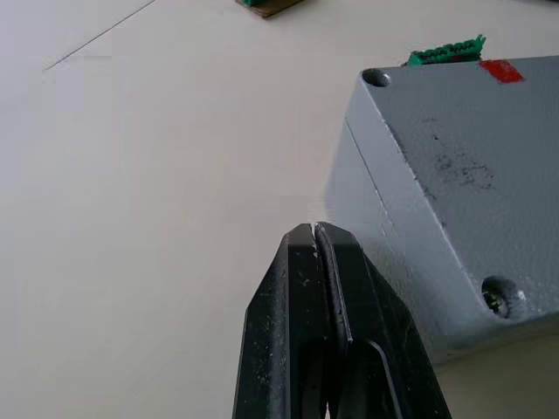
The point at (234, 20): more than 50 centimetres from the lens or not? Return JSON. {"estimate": false}
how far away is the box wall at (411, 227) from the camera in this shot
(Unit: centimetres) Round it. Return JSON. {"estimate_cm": 8}
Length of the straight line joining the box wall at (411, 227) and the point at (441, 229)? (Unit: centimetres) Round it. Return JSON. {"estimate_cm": 1}
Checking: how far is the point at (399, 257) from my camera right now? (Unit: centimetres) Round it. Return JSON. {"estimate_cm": 8}
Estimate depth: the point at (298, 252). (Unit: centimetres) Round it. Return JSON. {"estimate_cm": 7}
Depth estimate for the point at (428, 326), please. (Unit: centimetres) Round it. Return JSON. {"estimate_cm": 7}
